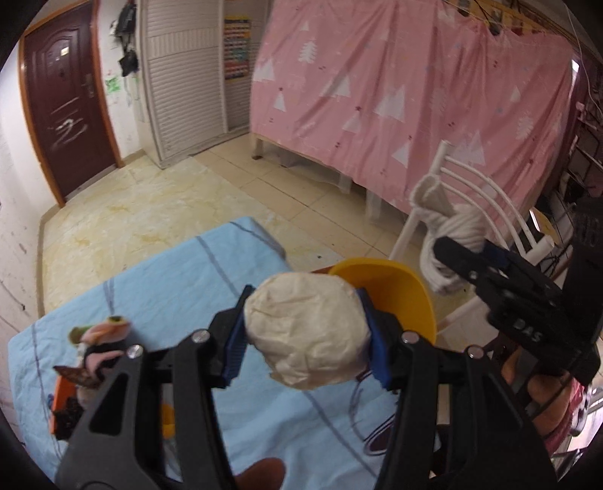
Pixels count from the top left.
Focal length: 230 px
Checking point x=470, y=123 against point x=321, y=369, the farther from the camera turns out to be point x=470, y=123.
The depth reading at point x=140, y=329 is twenty-one centimetres.
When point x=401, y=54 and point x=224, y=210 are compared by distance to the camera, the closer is point x=401, y=54.
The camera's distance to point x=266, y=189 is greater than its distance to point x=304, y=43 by fifty-two centimetres.
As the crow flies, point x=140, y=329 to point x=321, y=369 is twenty-four centimetres.
